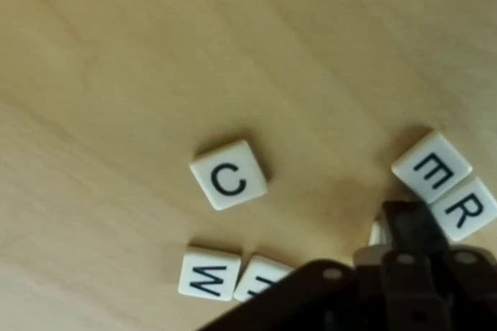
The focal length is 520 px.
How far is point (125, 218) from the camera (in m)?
0.169
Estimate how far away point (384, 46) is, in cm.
14.6
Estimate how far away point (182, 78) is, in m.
0.148
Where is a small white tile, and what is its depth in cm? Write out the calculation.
Position in the image: (432, 167)
Opposite edges: (409, 188), (454, 147)
Size in the image = sqrt((454 - 409)**2 + (188 - 147)**2) = 61 px
Real size ~ 1.9 cm
Distance from the camera = focal length * real size / size in the image = 520 * 1.9 / 61 = 16.2 cm
